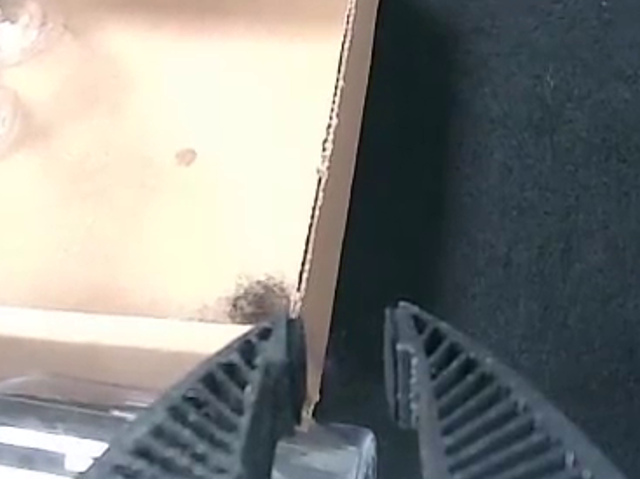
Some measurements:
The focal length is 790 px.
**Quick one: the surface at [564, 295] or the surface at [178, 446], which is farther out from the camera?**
surface at [564, 295]

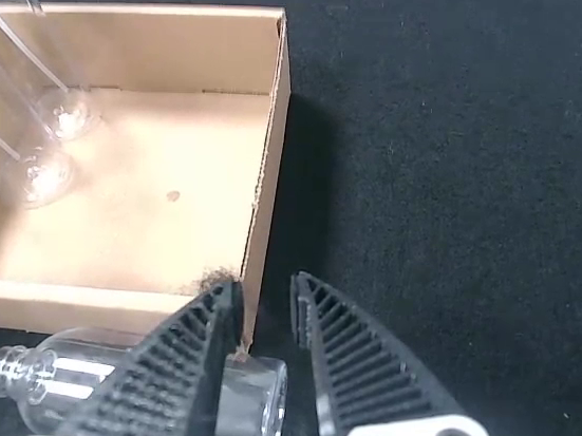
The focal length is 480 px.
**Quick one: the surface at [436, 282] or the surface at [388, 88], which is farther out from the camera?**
surface at [388, 88]

